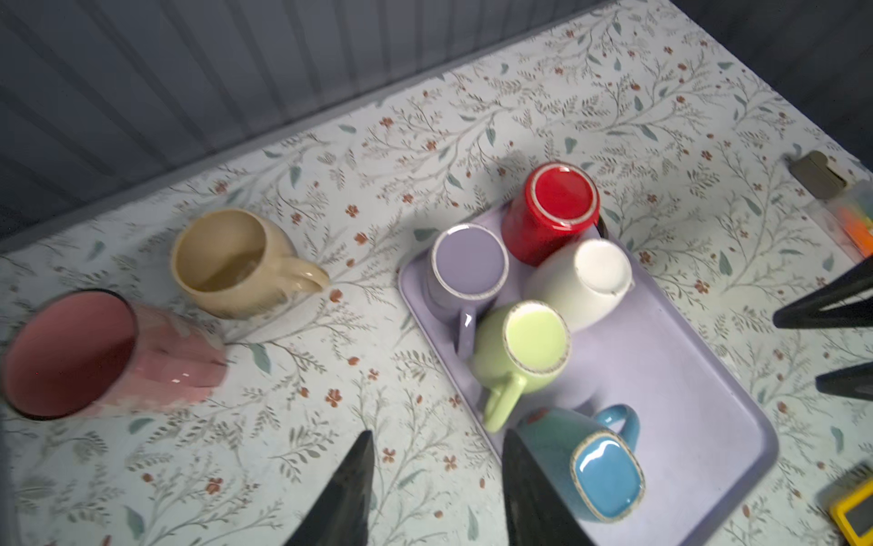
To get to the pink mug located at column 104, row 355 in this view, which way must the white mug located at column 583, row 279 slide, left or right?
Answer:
left
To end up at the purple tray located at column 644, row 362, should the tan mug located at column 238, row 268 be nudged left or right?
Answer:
right
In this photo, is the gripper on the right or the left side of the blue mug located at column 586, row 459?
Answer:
left
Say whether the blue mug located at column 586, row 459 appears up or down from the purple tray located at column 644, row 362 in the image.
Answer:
down
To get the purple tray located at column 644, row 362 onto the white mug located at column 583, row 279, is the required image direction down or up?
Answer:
up
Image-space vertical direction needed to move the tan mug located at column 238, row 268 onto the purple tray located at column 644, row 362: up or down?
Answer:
down
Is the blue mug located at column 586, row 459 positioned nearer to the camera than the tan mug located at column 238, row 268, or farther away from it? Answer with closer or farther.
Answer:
closer
